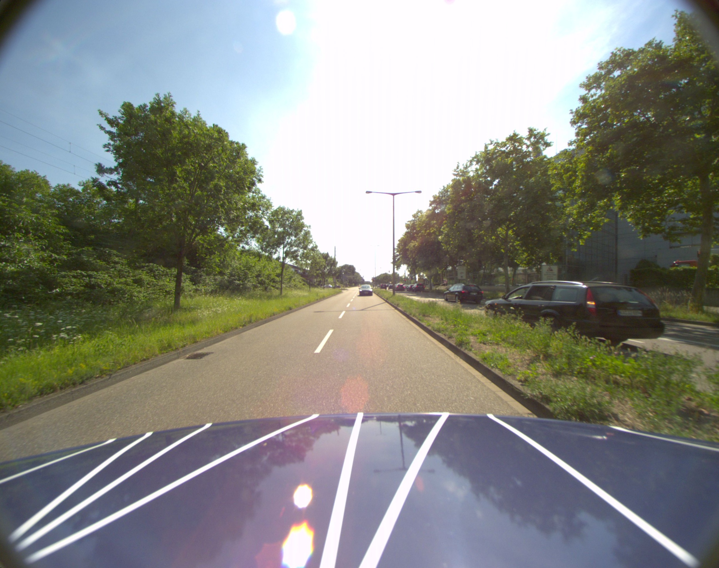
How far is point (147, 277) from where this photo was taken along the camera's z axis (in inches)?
554

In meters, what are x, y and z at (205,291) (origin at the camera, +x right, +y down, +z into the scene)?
(-10.86, 0.35, 17.61)

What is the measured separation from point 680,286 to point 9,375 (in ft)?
109

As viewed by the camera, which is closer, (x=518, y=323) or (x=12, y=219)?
(x=518, y=323)

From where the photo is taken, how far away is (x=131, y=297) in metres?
11.9

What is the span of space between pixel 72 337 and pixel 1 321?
8.47 feet

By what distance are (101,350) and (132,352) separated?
476 millimetres

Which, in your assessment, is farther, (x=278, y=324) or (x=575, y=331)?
(x=278, y=324)

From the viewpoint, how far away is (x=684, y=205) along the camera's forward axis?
1195cm

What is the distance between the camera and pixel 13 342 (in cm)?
522

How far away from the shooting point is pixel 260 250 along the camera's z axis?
4361cm

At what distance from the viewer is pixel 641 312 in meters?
4.55

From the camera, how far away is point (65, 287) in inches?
391

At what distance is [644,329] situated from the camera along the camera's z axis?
14.2ft

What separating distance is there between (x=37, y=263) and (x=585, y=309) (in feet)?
57.0

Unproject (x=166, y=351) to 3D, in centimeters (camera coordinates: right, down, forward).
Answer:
(-435, 144, 564)

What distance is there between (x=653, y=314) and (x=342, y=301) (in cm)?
2053

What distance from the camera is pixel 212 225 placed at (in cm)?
967

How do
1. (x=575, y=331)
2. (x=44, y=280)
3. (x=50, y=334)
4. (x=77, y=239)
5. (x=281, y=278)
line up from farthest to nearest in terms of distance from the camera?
(x=281, y=278), (x=77, y=239), (x=44, y=280), (x=50, y=334), (x=575, y=331)

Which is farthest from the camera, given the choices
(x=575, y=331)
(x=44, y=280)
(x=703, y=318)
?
(x=44, y=280)

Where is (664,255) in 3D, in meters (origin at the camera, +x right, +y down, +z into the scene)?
(42.17, -4.31, 35.06)

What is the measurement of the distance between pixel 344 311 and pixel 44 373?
12.0 meters

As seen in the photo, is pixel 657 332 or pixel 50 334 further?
pixel 50 334
